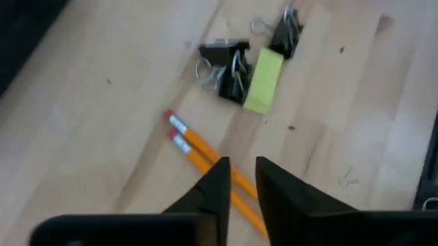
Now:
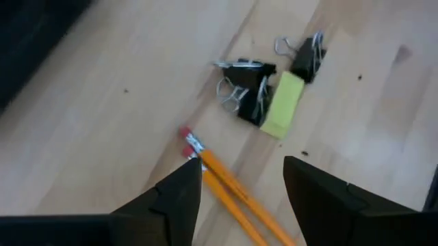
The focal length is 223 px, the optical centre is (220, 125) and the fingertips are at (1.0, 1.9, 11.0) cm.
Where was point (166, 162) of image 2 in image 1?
[154, 145]
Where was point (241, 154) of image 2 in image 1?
[227, 132]
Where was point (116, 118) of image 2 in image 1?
[101, 108]
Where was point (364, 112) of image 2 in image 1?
[350, 83]
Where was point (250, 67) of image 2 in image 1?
[227, 47]
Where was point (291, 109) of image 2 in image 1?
[273, 85]
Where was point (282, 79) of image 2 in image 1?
[261, 56]
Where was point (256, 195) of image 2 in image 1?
[244, 170]
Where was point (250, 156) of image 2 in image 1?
[236, 133]
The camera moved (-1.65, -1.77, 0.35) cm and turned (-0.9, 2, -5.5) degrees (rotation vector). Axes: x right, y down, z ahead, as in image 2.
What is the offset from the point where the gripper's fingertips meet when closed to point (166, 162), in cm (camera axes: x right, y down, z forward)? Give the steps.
Match in image 1: (154, 145)
Lens distortion: small
Corrected for the turn = (154, 145) rotated by (0.9, -2, 5.5) degrees = (144, 135)
Parallax in y = 135 - 162 = -27 px
Pixels from centre = 135 - 125 = 10 px
Depth = (focal length * move down - pixels from centre * move ahead) / parallax = (223 * (-1.77) - 10 * 0.35) / (-27) = (-394.71 - 3.5) / (-27) = -398.21 / (-27) = 14.7 cm
Right of the camera = (x - centre x) * depth / focal length = (166 - 220) * 14.7 / 223 = -3.6 cm
Down from the camera = (y - centre y) * depth / focal length = (162 - 125) * 14.7 / 223 = 2.4 cm
Offset = (right, down, depth) - fingertips = (-3.6, 2.4, 14.7) - (1.0, 1.9, 11.0) = (-4.6, 0.5, 3.7) cm
Would the fingertips close on that exact spot? no
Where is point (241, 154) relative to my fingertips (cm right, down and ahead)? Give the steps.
Match in image 1: (227, 132)
Lens distortion: small
Corrected for the turn = (227, 132) rotated by (0.9, -2, 5.5) degrees = (219, 129)
Parallax in y = 129 - 154 = -25 px
Pixels from centre = 129 - 125 = 4 px
Depth = (focal length * move down - pixels from centre * move ahead) / parallax = (223 * (-1.77) - 4 * 0.35) / (-25) = (-394.71 - 1.4) / (-25) = -396.11 / (-25) = 15.8 cm
Right of the camera = (x - centre x) * depth / focal length = (241 - 220) * 15.8 / 223 = 1.5 cm
Down from the camera = (y - centre y) * depth / focal length = (154 - 125) * 15.8 / 223 = 2.1 cm
Offset = (right, down, depth) - fingertips = (1.5, 2.1, 15.8) - (1.0, 1.9, 11.0) = (0.5, 0.2, 4.8) cm
Would the fingertips close on that exact spot? no
